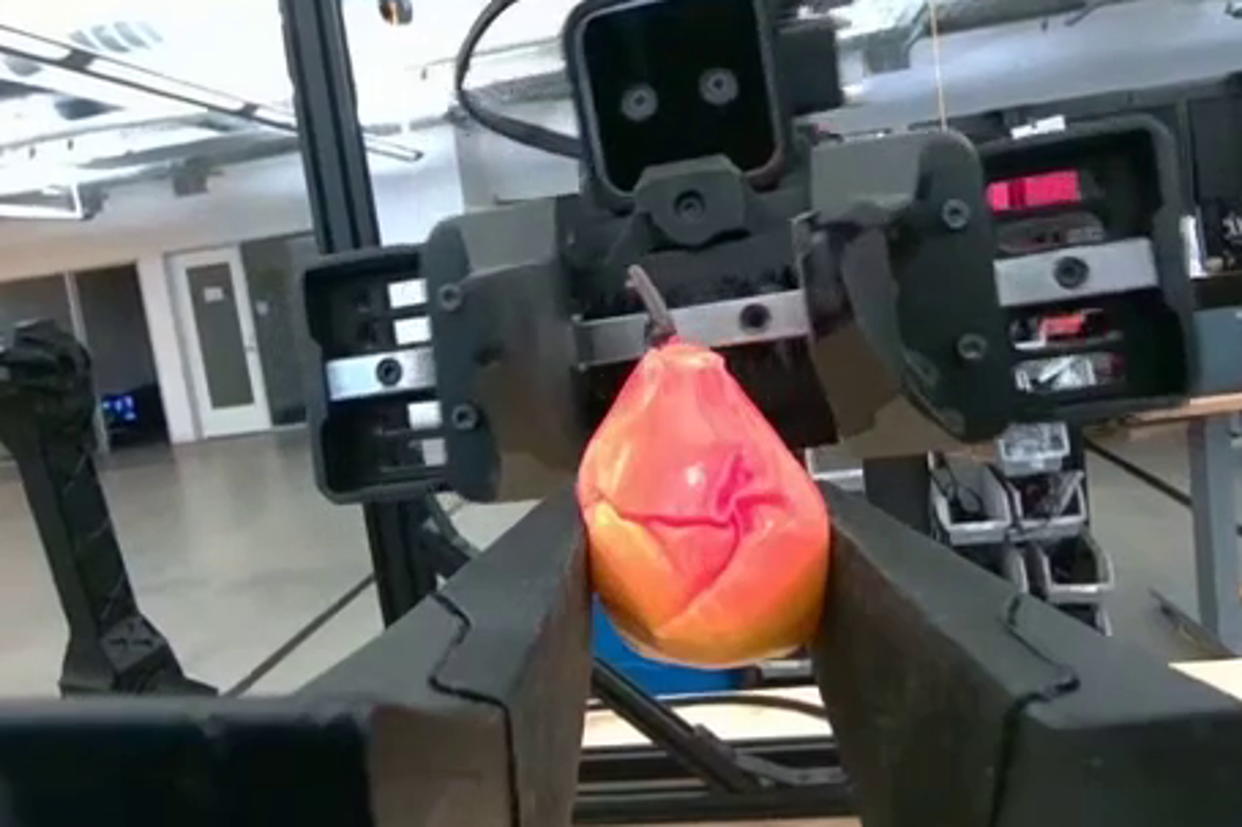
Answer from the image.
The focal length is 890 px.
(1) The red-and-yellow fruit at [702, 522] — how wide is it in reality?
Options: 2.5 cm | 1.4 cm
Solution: 2.5 cm
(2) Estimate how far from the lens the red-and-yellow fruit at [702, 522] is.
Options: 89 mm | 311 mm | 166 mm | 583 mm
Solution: 89 mm
